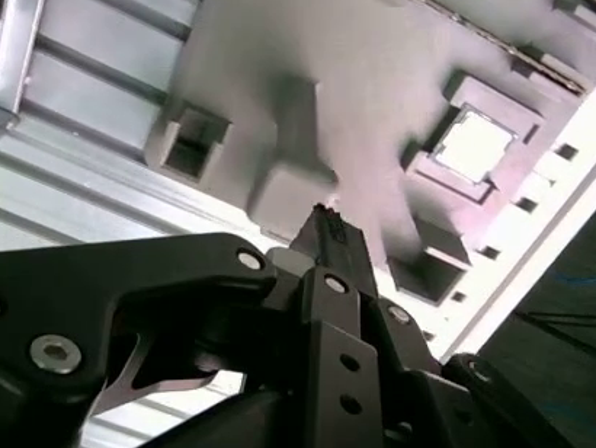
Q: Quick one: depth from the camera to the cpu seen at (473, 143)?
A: 33.3 centimetres
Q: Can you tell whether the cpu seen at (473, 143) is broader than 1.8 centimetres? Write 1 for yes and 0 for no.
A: 1
